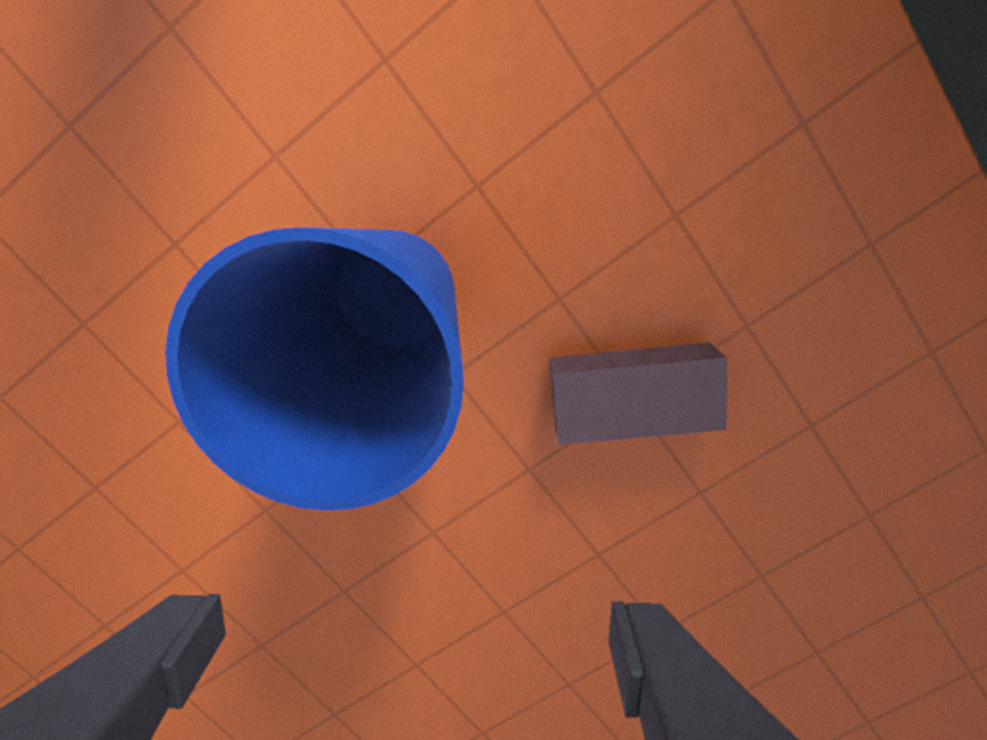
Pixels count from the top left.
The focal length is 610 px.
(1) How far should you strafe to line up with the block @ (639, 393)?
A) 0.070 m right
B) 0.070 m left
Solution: A)
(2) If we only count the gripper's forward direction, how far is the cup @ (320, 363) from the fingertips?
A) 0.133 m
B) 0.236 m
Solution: A)
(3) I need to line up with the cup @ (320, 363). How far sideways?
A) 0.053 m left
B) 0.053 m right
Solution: A)
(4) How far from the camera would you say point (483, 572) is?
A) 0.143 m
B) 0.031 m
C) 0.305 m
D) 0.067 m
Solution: C)
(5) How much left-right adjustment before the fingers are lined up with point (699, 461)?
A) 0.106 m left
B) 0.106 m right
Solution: B)
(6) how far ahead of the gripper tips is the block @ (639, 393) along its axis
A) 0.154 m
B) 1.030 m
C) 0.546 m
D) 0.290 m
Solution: A)
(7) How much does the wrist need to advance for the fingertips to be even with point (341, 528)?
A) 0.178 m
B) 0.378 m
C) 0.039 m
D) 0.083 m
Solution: A)
